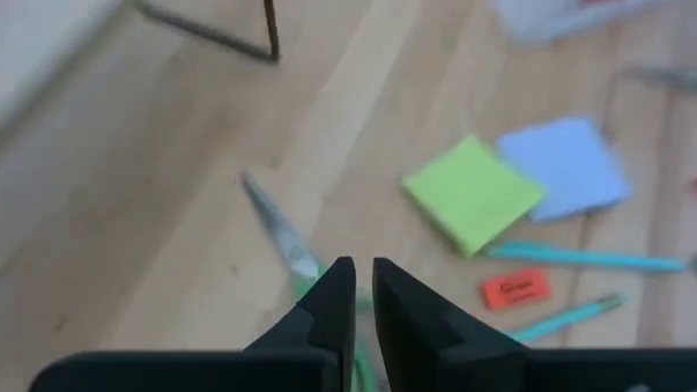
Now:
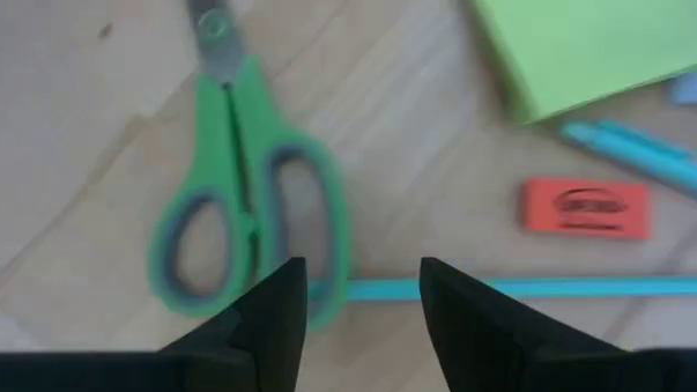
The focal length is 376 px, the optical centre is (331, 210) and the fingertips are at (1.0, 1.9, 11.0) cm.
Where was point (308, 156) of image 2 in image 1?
[367, 306]
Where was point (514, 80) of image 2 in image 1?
[454, 235]
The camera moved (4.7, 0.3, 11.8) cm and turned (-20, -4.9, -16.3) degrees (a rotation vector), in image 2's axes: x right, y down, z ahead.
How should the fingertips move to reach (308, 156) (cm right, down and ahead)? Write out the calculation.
Match in image 1: (367, 306)
Lens distortion: small
Corrected for the turn = (367, 306) rotated by (20, 4.9, 16.3) degrees = (389, 185)
Disparity in x = 389 - 308 = 81 px
Pixels from centre = 389 - 331 = 58 px
Depth = (focal length * move right - pixels from centre * move ahead) / disparity = (376 * 4.7 - 58 * 11.8) / 81 = (1767.2 - 684.4) / 81 = 1082.8 / 81 = 13.4 cm
Right of the camera = (x - centre x) * depth / focal length = (308 - 331) * 13.4 / 376 = -0.8 cm
Down from the camera = (y - centre y) * depth / focal length = (156 - 210) * 13.4 / 376 = -1.9 cm
Offset = (right, down, depth) - fingertips = (-0.8, -1.9, 13.4) - (1.0, 1.9, 11.0) = (-1.8, -3.8, 2.4) cm
Would the fingertips close on that exact spot? no
